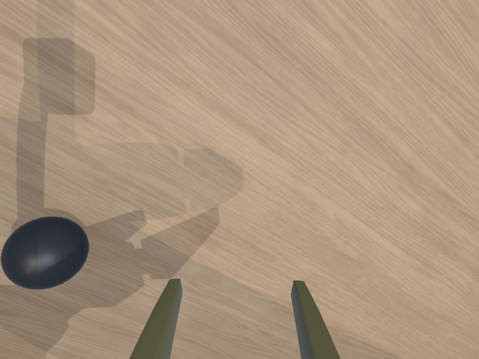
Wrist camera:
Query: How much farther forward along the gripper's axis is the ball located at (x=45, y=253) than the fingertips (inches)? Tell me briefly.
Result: Approximately 1.5 inches.
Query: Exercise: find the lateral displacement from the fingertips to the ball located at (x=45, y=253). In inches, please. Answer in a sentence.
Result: That's 5.5 inches to the left.
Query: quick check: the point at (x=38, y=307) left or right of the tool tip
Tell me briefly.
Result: left
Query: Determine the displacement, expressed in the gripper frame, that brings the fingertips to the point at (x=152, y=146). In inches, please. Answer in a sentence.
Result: That's 2.9 inches to the left, 1.4 inches up and 4.4 inches forward.
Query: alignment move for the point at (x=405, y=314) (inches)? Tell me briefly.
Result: 8.4 inches to the right and 7.6 inches down, roughly.
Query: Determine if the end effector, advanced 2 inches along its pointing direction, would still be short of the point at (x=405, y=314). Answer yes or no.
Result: yes
